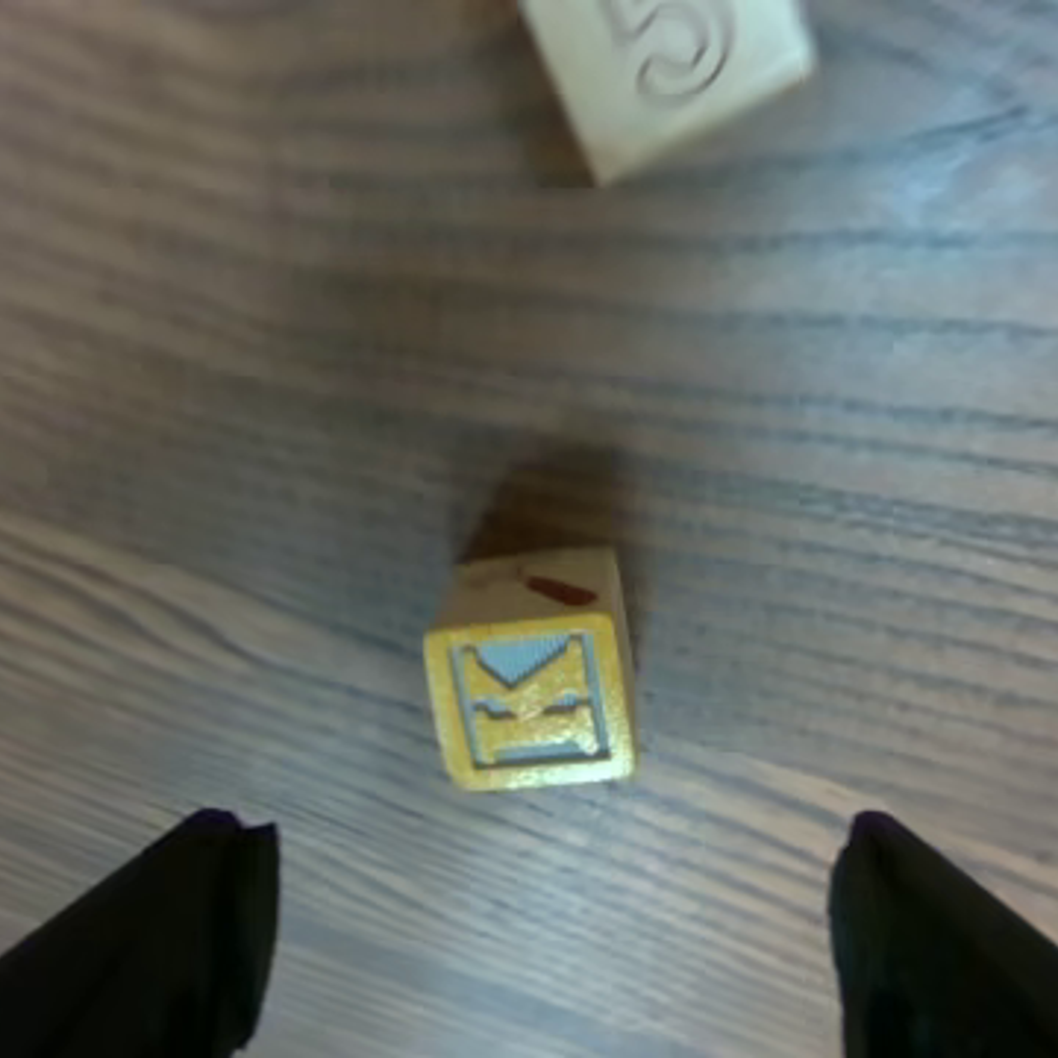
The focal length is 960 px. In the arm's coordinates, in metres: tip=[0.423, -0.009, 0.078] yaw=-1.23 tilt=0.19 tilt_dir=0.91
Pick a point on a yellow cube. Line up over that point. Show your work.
Yellow cube: at (527, 642)
Where the gripper would land: (550, 648)
Gap right in the picture ≈ -0.004 m
Gap up in the picture ≈ 0.001 m
Picture right, in the arm's axes = (cos(yaw), sin(yaw)) = (cos(-1.23), sin(-1.23)) = (0.334, -0.942)
Picture up, in the arm's axes = (-sin(yaw), cos(yaw)) = (0.942, 0.334)
Move = gap right × picture right + gap up × picture up = -0.004 × (0.334, -0.942) + 0.001 × (0.942, 0.334) = (0.000, 0.004) m
New position = tip + move = (0.423, -0.009) + (0.000, 0.004) = (0.423, -0.005) m
Length of the move = √(0.000² + 0.004²) = 0.004 m
Lined up already (within 0.02 m)? 0.004 < 0.02, so yes
